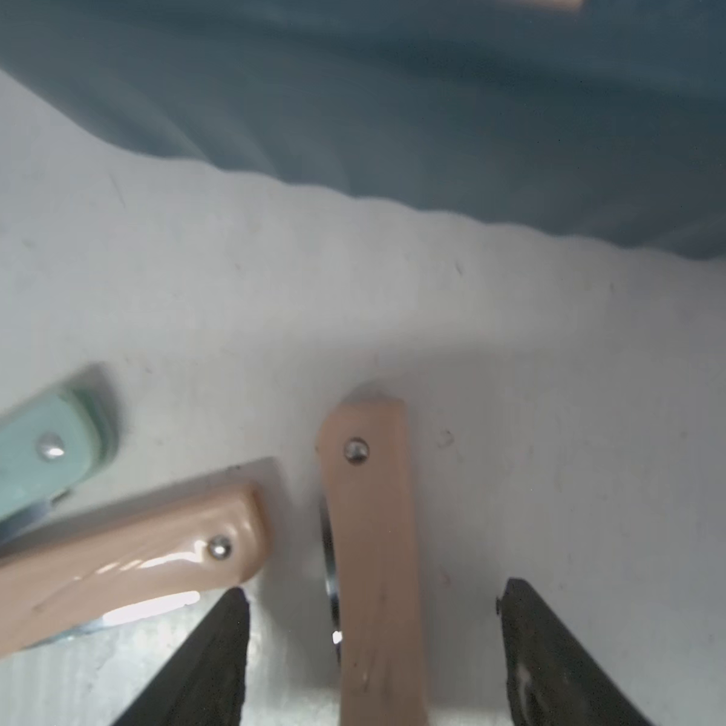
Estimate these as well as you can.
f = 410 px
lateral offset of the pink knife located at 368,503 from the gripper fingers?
right 0.3 centimeters
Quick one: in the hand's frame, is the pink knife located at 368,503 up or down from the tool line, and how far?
up 1.9 centimeters
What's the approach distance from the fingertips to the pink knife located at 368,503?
1.2 centimeters
